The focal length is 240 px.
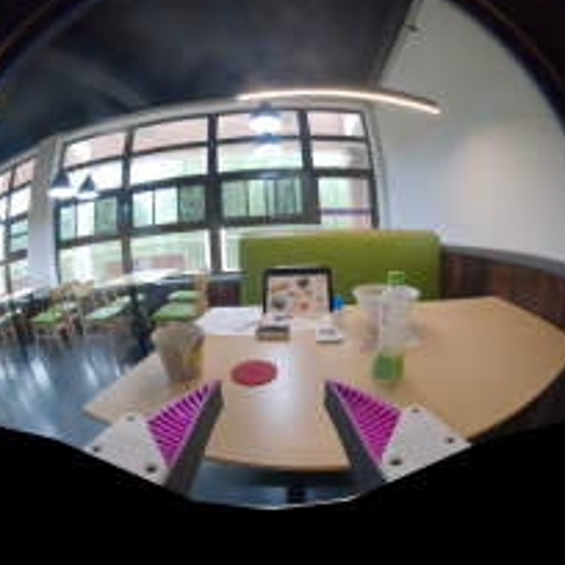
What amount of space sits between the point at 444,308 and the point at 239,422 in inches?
31.15

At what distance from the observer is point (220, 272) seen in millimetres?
3246

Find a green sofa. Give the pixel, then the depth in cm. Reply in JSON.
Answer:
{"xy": [339, 258], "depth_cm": 139.1}

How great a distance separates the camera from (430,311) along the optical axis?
2.380 feet

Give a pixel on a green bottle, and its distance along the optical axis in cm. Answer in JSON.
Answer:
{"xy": [389, 344], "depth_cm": 36.1}

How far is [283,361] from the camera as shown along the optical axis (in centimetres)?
48.2

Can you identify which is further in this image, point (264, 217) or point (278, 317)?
point (264, 217)

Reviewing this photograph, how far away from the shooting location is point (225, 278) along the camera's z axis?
9.896ft

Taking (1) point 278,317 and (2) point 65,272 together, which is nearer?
(1) point 278,317

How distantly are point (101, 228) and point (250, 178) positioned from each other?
2.335 meters

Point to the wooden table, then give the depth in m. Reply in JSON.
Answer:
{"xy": [461, 350], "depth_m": 0.422}

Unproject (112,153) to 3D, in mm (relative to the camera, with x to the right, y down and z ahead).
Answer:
(-2531, -1985, 2557)

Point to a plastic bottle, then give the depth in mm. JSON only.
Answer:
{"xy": [386, 314], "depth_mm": 356}

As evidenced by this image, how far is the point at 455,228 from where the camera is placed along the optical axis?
4.704ft

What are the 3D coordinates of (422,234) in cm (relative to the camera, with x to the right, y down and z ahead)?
(89.6, -31.4, 134.2)

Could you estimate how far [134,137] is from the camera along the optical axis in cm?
258.7

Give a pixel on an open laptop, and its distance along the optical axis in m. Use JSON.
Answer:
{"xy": [297, 292], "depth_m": 0.844}

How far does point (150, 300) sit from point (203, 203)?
149.2cm

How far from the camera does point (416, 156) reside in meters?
1.820

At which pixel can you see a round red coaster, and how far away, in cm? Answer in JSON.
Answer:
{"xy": [253, 375], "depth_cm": 42.4}

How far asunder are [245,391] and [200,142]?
3385mm

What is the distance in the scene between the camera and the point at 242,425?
288 mm

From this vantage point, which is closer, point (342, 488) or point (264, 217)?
point (342, 488)
